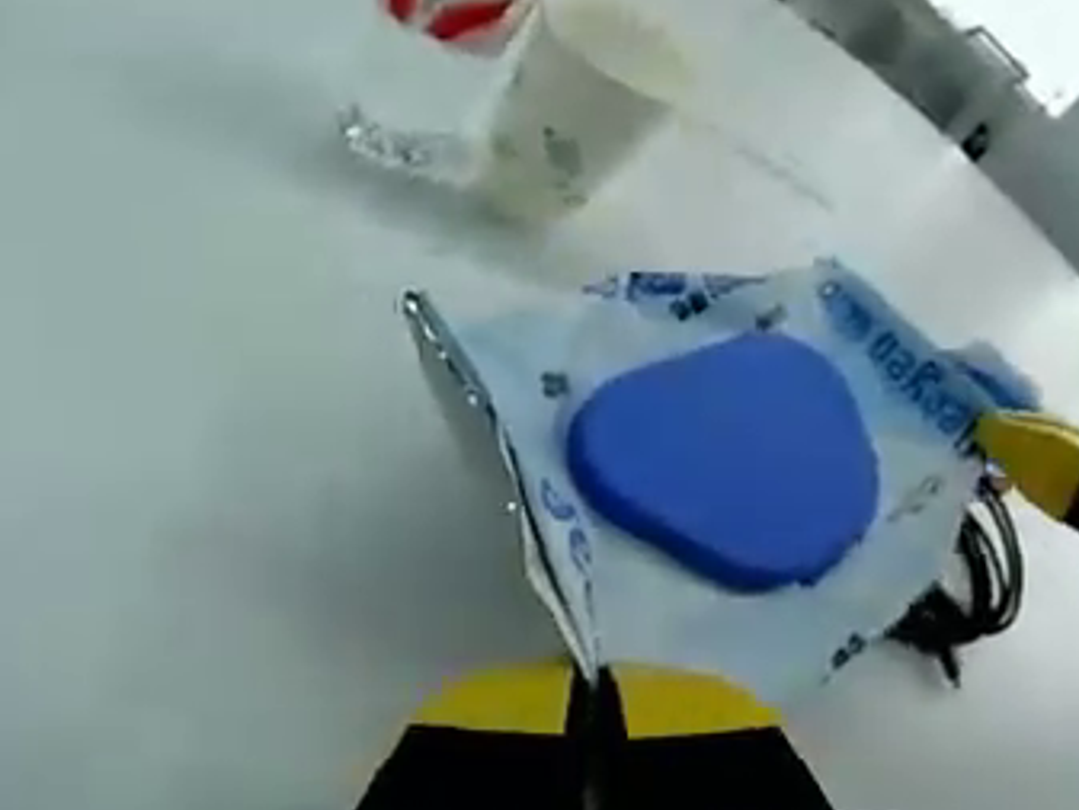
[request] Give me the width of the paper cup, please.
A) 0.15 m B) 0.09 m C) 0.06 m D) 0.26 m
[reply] C
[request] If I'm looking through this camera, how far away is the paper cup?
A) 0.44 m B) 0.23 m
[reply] B
